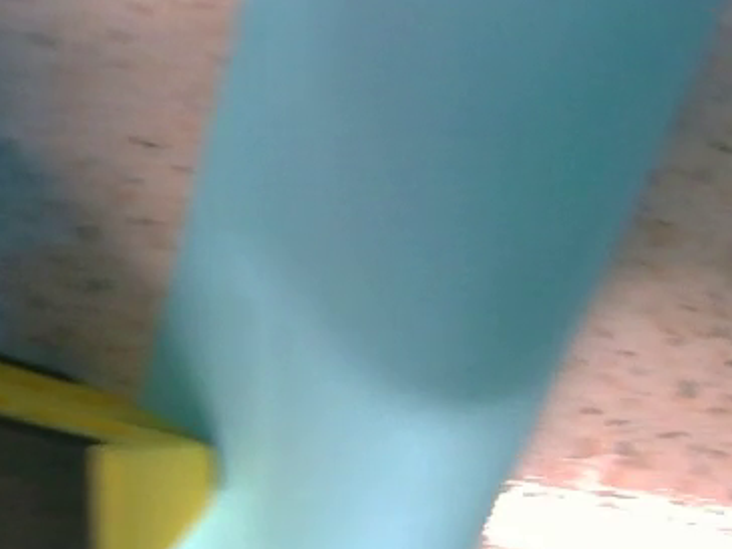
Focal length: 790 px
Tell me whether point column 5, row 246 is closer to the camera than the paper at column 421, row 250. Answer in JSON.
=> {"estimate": false}
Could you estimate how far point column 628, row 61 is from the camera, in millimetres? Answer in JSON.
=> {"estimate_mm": 130}
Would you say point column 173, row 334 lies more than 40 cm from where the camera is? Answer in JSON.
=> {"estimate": false}
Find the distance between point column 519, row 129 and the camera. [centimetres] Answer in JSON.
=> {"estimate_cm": 14}
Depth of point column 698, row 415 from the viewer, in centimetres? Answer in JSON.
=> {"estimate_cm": 14}
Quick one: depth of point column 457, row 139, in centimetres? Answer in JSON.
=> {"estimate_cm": 14}
